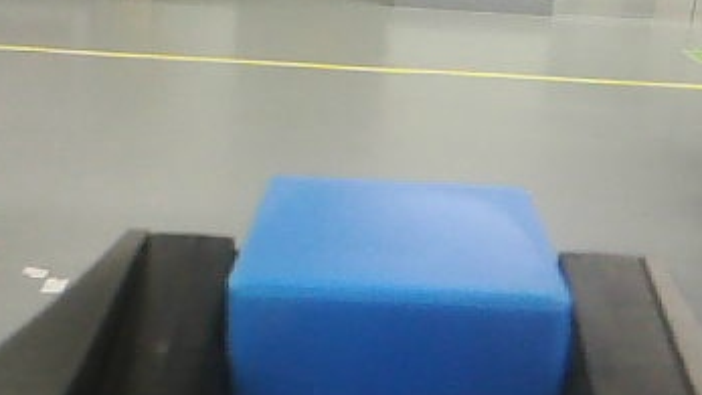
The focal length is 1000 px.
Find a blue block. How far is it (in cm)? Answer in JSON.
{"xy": [401, 308], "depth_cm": 9.4}
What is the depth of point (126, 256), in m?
0.10
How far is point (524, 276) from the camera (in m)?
0.10
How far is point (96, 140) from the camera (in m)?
3.07
